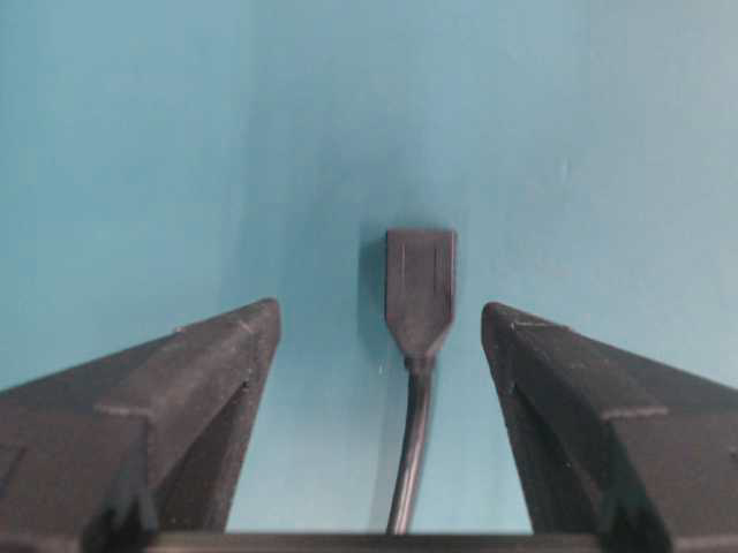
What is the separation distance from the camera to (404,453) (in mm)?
192

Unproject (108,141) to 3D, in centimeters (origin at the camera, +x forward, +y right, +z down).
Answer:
(19.6, -6.6, -3.5)

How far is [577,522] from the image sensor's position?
105 millimetres

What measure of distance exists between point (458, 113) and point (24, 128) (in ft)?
0.381

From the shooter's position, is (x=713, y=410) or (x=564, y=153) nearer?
(x=713, y=410)

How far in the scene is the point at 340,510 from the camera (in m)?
0.198

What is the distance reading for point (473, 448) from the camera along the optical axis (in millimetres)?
195

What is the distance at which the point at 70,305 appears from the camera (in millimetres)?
199

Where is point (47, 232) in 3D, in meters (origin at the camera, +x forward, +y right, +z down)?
(0.199, -0.084, -0.011)

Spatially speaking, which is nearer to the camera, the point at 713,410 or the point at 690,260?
the point at 713,410

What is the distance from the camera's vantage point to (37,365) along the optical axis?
20.1 centimetres

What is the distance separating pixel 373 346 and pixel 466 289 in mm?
29

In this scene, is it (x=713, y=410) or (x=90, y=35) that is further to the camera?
(x=90, y=35)

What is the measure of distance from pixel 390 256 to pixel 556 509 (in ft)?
0.265

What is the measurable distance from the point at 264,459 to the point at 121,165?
8.8cm

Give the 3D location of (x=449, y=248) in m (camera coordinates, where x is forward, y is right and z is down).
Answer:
(0.178, 0.023, -0.006)

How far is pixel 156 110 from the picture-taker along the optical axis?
195 mm

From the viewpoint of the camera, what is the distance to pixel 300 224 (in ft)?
0.637

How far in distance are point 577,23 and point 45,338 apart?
6.46 inches

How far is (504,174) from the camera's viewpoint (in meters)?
0.191
